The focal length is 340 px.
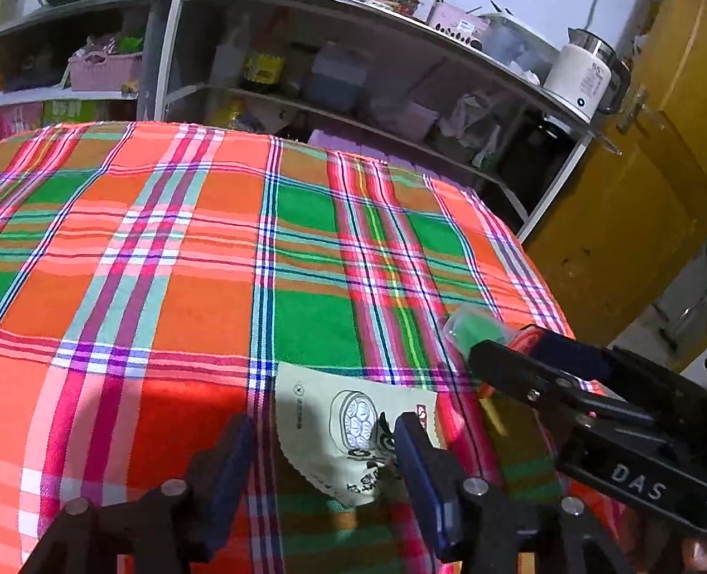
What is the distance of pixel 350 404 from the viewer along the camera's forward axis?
0.397 feet

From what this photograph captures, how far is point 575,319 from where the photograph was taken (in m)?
1.222

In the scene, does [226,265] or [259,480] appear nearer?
[259,480]

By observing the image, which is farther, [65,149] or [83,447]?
[65,149]

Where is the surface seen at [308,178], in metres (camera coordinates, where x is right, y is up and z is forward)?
(-0.035, 0.088, 0.266)

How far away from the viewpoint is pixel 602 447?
76mm

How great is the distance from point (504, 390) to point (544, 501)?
74 millimetres

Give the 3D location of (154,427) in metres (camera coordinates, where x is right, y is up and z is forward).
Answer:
(-0.069, -0.048, 0.098)

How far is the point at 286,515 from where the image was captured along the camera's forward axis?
0.095 metres

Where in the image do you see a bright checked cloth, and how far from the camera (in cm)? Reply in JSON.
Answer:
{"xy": [198, 299], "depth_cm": 14.6}

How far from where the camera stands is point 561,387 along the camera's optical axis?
10.6 centimetres

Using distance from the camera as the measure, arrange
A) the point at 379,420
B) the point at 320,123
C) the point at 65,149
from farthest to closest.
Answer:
1. the point at 320,123
2. the point at 65,149
3. the point at 379,420

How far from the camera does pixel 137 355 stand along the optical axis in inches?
4.52

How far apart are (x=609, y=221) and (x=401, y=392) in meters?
1.185

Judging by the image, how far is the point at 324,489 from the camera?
0.099m

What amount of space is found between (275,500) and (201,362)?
0.061m

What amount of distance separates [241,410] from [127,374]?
0.048m

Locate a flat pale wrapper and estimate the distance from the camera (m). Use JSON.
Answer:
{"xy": [348, 433], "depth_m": 0.112}

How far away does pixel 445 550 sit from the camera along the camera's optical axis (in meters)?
0.057
